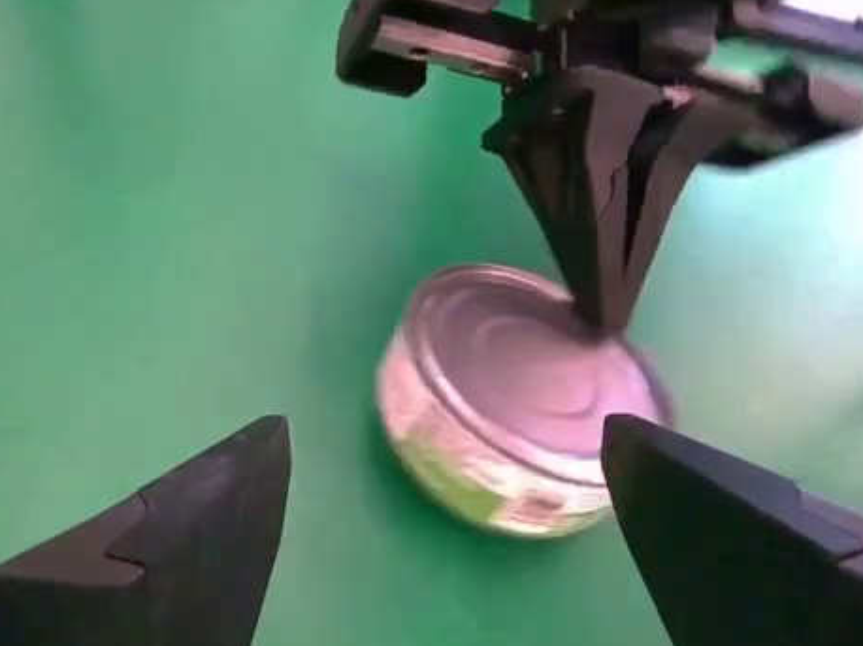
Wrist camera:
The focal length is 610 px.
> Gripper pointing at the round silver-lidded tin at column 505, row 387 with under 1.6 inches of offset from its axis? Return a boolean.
true
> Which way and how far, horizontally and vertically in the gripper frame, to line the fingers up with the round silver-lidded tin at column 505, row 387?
0.8 inches right, 0.8 inches down
